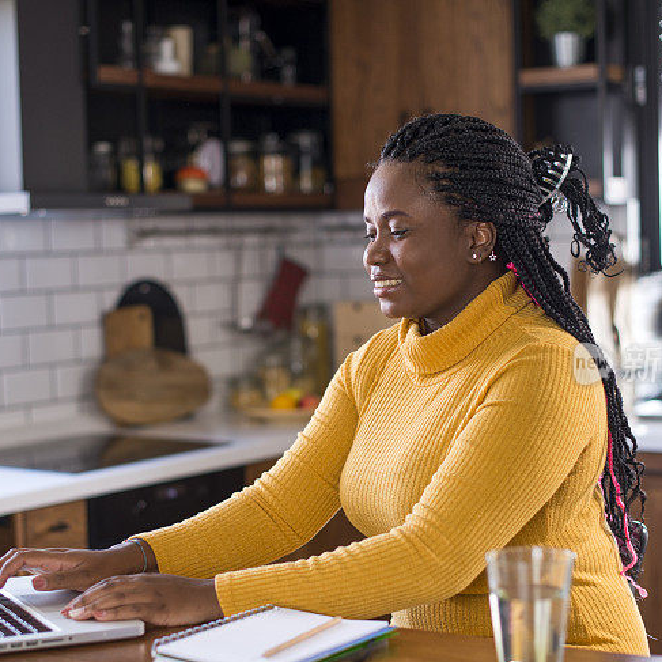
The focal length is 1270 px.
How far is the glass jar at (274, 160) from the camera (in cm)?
414.1
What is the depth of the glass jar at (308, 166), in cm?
421.9
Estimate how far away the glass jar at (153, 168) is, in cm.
369.7
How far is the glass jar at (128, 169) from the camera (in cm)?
363.5
